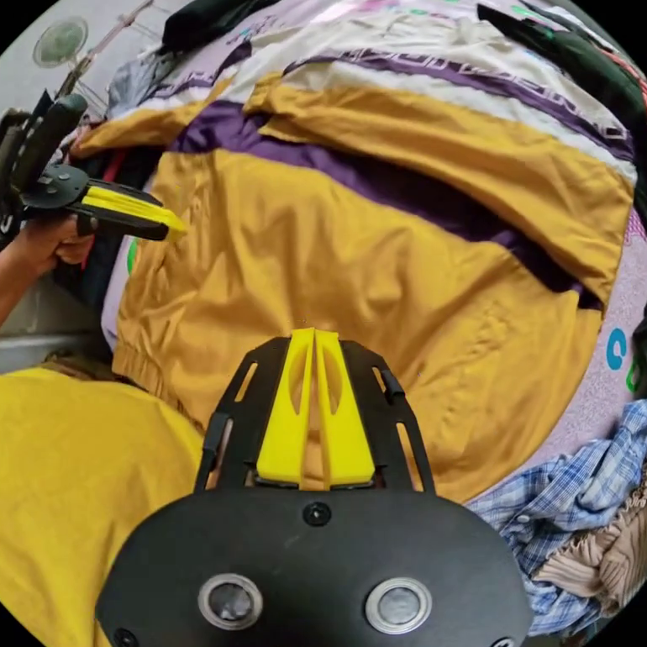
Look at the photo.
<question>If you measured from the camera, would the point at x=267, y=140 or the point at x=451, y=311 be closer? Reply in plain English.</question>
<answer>Of the point at x=451, y=311 and the point at x=267, y=140, the one nearer the lens is the point at x=451, y=311.</answer>
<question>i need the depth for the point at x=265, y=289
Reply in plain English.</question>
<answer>In camera coordinates, the point at x=265, y=289 has a depth of 22.2 centimeters.</answer>
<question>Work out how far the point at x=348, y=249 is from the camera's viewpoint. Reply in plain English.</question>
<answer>The distance between the camera and the point at x=348, y=249 comes out to 19.9 centimeters.</answer>
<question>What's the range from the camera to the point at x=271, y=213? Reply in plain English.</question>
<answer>Along the camera's viewing axis, the point at x=271, y=213 is 22.0 centimeters out.</answer>
